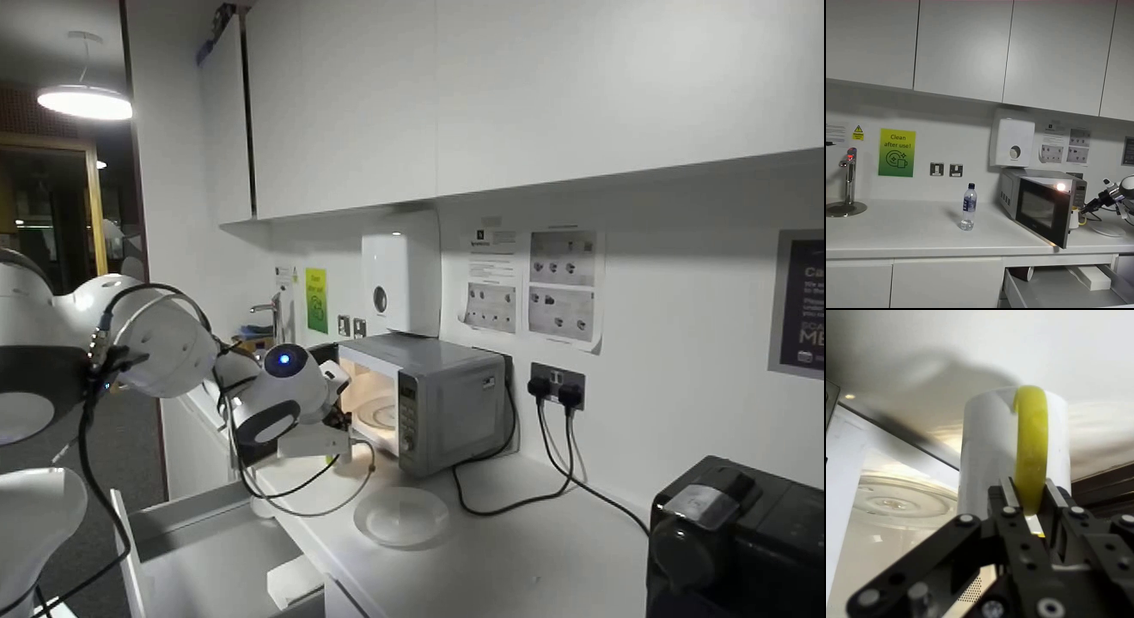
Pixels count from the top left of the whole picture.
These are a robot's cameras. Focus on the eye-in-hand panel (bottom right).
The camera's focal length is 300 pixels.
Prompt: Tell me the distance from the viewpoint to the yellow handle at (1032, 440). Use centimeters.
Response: 15.4

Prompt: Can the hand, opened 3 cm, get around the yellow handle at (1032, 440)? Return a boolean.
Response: True

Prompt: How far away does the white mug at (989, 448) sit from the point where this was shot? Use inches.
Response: 7.0

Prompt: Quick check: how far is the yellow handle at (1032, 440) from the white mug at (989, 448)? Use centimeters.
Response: 3.2

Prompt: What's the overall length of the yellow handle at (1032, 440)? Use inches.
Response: 2.9

